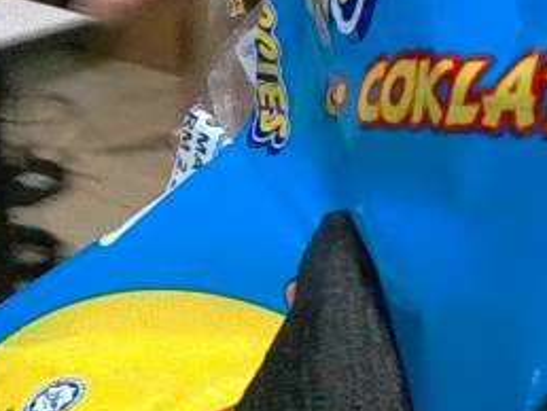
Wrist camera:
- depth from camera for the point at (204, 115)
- Looks like 15.3cm.
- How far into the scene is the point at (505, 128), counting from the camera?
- 6.4cm from the camera.
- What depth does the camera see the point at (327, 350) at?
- 6.6cm, roughly.
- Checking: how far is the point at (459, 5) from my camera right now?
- Roughly 7.0cm.
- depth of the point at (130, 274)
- The point at (130, 274) sits about 12.9cm away.
